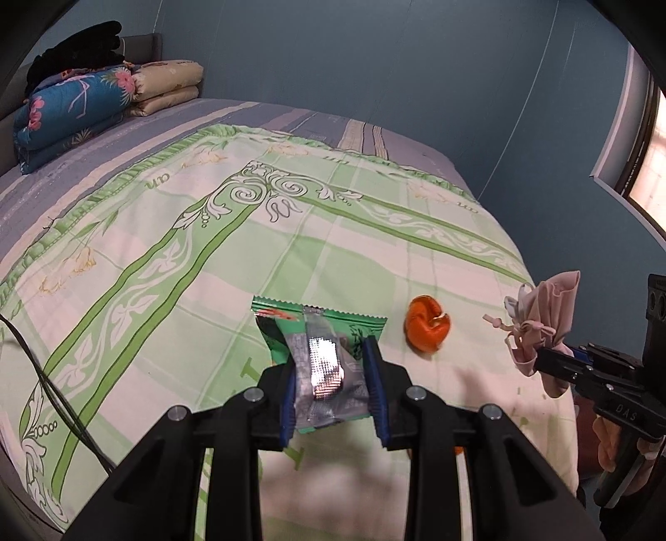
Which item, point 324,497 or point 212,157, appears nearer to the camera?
point 324,497

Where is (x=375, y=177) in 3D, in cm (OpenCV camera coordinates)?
(9.5, -24.1, 54.5)

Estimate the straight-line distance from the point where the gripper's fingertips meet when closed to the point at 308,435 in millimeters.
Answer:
103

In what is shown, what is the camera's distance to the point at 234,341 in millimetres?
224

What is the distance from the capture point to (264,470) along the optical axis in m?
0.150

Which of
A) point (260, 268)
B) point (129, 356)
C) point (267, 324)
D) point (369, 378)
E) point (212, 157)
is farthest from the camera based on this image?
point (212, 157)

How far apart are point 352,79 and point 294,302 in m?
1.481

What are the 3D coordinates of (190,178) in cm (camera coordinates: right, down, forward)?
(-27.0, -19.7, 39.8)

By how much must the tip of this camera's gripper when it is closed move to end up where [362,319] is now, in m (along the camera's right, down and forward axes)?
(0.016, -0.015, 0.007)

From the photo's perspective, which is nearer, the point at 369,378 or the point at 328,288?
the point at 369,378

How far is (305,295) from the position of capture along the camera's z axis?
0.940ft

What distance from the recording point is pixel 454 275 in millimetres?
372

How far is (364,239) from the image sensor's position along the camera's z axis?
1.258 feet

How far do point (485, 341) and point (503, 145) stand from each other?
1.540 meters

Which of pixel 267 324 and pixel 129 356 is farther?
pixel 129 356

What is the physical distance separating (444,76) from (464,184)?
2.462ft

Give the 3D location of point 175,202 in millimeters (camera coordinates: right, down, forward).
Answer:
(-256, -129, 341)

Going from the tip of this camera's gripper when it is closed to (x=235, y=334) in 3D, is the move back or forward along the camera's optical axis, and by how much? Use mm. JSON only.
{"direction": "forward", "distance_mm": 99}

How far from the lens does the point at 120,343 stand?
0.588 ft

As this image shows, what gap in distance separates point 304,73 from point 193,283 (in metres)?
1.532

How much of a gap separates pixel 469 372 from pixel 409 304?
11.5cm

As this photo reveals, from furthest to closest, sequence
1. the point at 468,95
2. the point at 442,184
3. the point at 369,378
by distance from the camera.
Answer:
the point at 468,95, the point at 442,184, the point at 369,378

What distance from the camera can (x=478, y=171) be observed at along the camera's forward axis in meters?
1.340

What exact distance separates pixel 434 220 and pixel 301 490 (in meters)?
0.479

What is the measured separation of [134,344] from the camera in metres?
0.185

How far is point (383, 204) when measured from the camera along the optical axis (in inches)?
18.52

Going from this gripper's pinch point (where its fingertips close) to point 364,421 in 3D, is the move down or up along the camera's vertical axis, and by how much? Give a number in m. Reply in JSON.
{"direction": "down", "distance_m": 0.086}
